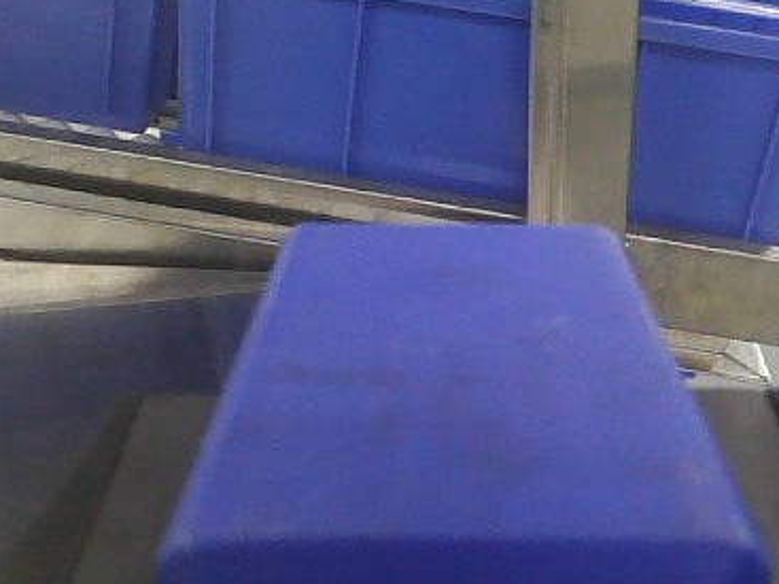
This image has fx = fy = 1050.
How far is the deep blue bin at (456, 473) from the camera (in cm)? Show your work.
Physical span ≈ 3.9 cm
Opposite edges: (194, 473), (729, 473)
Span in the image = 729 − 194 = 535 px
Distance from the camera = focal length × physical span ÷ span in the image = 1050 × 3.9 ÷ 535 = 7.7 cm
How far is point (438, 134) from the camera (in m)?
0.734
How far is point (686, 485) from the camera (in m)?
0.076
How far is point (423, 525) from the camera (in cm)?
7.2
